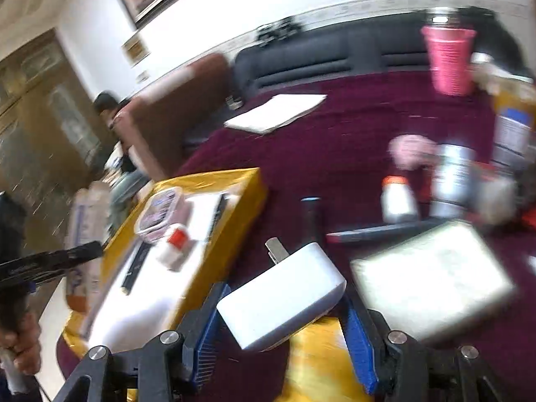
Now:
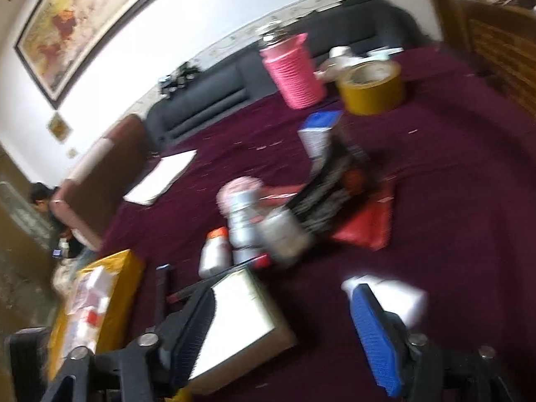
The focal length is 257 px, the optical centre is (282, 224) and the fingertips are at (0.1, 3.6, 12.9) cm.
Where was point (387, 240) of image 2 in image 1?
out of view
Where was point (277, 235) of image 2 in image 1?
[496, 199]
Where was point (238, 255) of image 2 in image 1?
[435, 208]
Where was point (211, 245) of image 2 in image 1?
[394, 190]
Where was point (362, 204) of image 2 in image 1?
out of view
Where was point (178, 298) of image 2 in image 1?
[344, 239]
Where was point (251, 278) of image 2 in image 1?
[478, 234]
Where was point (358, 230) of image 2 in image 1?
out of view
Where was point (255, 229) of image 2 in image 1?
[472, 187]
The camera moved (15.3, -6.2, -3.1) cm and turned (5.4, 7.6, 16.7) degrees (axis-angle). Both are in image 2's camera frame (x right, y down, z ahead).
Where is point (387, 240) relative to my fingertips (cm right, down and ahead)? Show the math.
Same point in image 1: out of view, so can't triangulate
Depth by eye ~ 21.5 cm
Right of the camera ~ 9.3 cm
Down from the camera ~ 1.4 cm
Offset = (right, down, depth) - fingertips = (9.3, 1.4, 21.5) - (0.1, 3.6, 12.9) = (9.2, -2.2, 8.6) cm
Is that point where the fingertips would close? no
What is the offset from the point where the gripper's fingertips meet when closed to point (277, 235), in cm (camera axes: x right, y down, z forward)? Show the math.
Same point in image 1: (496, 199)
Lens distortion: too large to triangulate
Depth by eye ~ 21.8 cm
Right of the camera = (x - centre x) * depth / focal length = (277 - 282) * 21.8 / 257 = -0.4 cm
Down from the camera = (y - centre y) * depth / focal length = (235 - 224) * 21.8 / 257 = 0.9 cm
Offset = (right, down, depth) - fingertips = (-0.4, 0.9, 21.8) - (0.1, 3.6, 12.9) = (-0.5, -2.7, 8.9) cm
Is that point where the fingertips would close? no
